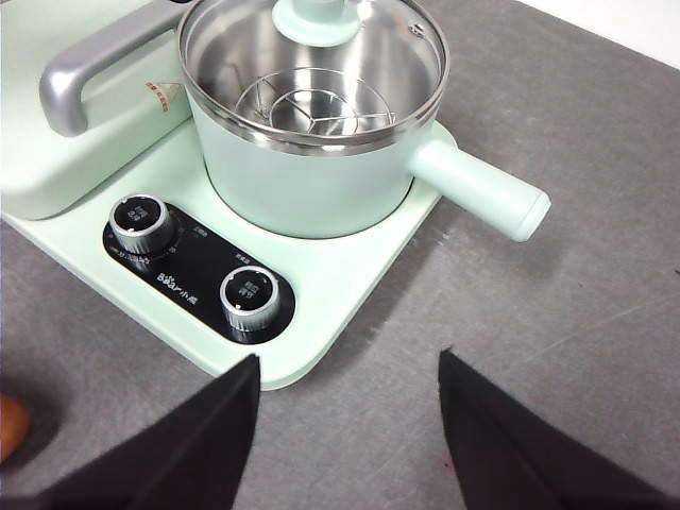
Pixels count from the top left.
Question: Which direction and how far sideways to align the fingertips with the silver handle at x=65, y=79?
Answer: Left: 6.5 inches.

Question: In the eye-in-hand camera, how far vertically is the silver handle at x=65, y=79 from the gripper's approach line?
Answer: Up: 2.6 inches.

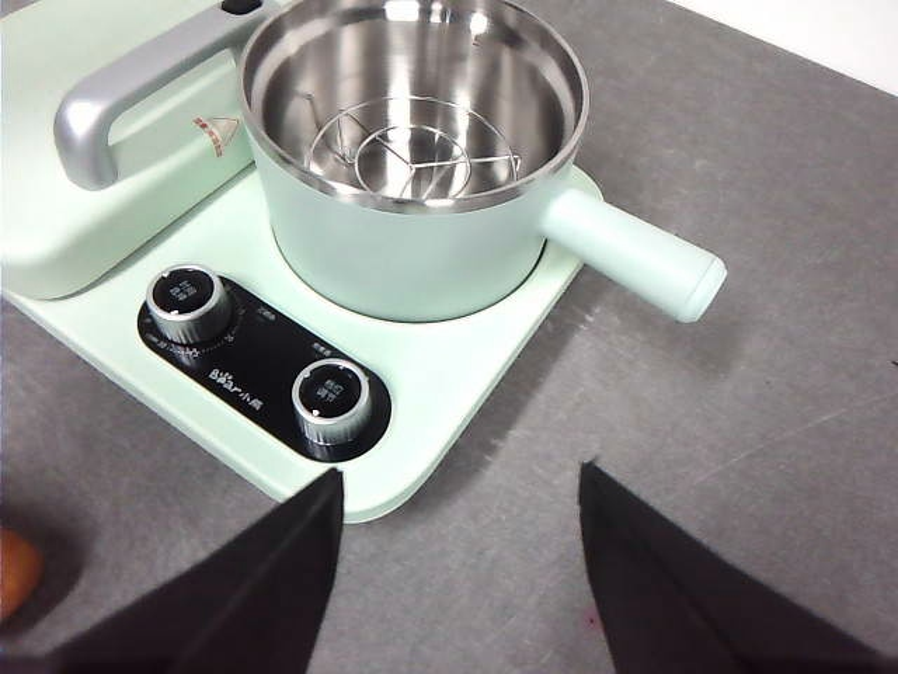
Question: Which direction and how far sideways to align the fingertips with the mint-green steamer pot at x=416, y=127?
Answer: Left: 1.0 inches.

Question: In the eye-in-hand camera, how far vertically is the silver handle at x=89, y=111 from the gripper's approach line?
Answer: Up: 2.5 inches.

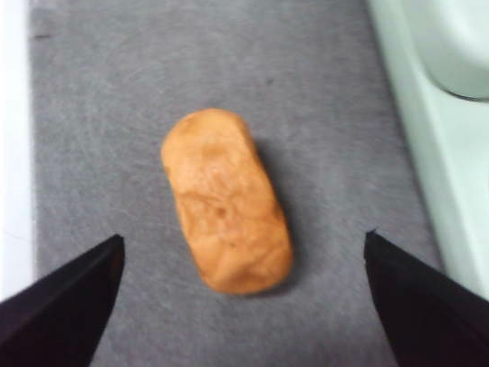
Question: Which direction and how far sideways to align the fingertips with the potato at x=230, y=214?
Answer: Left: 0.3 inches.

